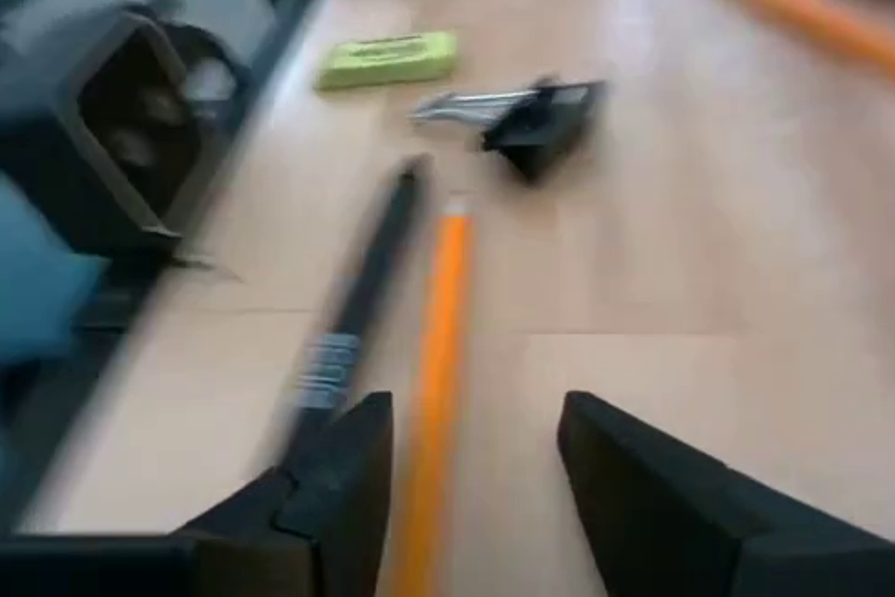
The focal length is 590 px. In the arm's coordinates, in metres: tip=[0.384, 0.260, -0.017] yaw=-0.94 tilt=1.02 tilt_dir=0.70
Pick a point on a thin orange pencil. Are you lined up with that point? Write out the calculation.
Thin orange pencil: at (424, 404)
Going straight down, the gripper lands at: (479, 414)
Offset right in the image ≈ -0.009 m
Offset up in the image ≈ 0.001 m
Image right, in the arm's axes = (cos(yaw), sin(yaw)) = (cos(-0.94), sin(-0.94)) = (0.590, -0.808)
Image up, in the arm's axes = (-sin(yaw), cos(yaw)) = (0.808, 0.590)
Move = offset right · image right + offset up · image up = -0.009 · (0.590, -0.808) + 0.001 · (0.808, 0.590) = (-0.005, 0.008) m
Target = tip + move = (0.384, 0.260) + (-0.005, 0.008) = (0.379, 0.268) m
Length of the move = √((-0.005)² + 0.008²) = 0.009 m
Lined up (within 0.02 m)? 0.009 < 0.02, so yes
